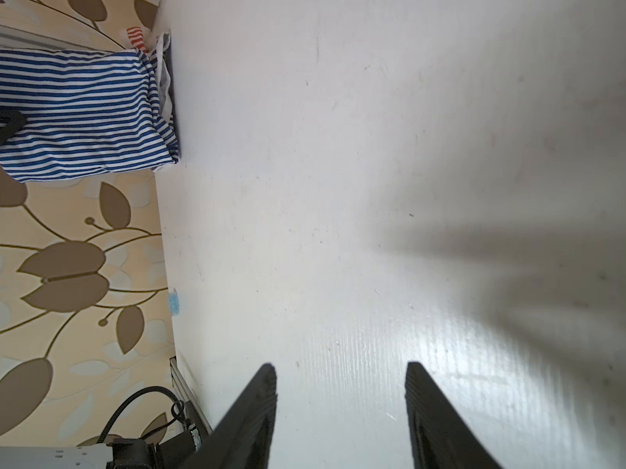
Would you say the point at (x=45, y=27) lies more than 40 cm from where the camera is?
Yes.
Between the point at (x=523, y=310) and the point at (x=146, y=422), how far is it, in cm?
About 97.7 cm.
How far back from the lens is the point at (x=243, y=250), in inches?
About 11.1 in.
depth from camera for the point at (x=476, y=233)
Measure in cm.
About 9.7 cm.
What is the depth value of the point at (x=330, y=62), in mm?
About 151 mm.
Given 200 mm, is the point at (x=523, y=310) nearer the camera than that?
Yes.
